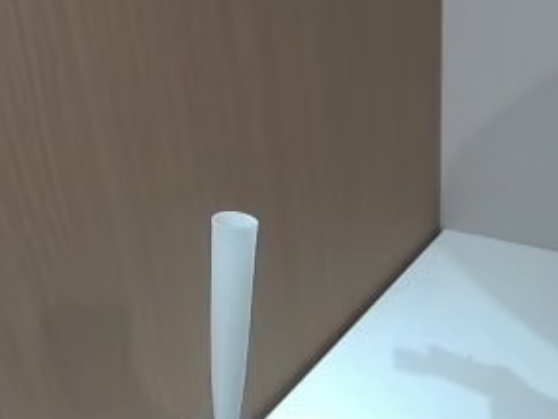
Depth reading at the spot at (100,288)? No need to be exact. Use a full sentence. In camera coordinates, the spot at (100,288) has a depth of 45 cm.
How far is the spot at (523,400) from me, looking through this camera? No need to be exact. Use a full sentence. The estimated depth of the spot at (523,400) from the camera is 63 cm.
Depth reading at the spot at (314,386)? No need to be exact. Use a full sentence. In camera coordinates, the spot at (314,386) has a depth of 66 cm.
Depth comparison between the spot at (118,202) and the spot at (18,224): which is farther? Use a full sentence. Comparing how far the spot at (118,202) and the spot at (18,224) are from the camera, the farther is the spot at (118,202).
At what distance from the camera does the spot at (165,104) appear? No need to be exact. Use a full sentence. The distance from the camera to the spot at (165,104) is 46 cm.
Estimate how far the spot at (118,202) lies from the spot at (96,108) in the physical scene. No need to be exact. Use a full sentence. The direct distance between the spot at (96,108) and the spot at (118,202) works out to 6 cm.
Is the spot at (96,108) less than 60 cm out from the lens? (yes/no) Yes
How far is the spot at (314,386) from the spot at (100,288)? No need to be exact. Use a full sentence. distance from the spot at (314,386) to the spot at (100,288) is roughly 27 cm
